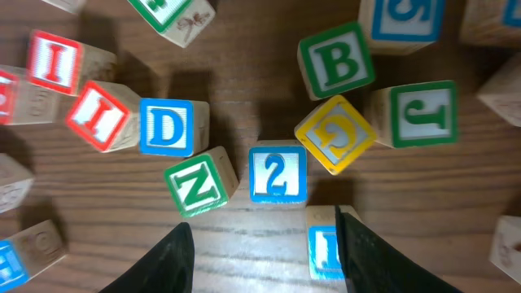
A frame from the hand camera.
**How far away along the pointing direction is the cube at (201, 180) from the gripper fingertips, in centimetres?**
4.9 centimetres more.

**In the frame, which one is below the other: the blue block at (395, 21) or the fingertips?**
In the frame, the fingertips are below the blue block at (395, 21).

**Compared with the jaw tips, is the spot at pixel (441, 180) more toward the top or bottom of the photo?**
The spot at pixel (441, 180) is closer to the top edge than the jaw tips.

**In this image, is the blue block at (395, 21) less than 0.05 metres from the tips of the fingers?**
no

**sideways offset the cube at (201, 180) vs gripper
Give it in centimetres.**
Close to 3.0 centimetres left.

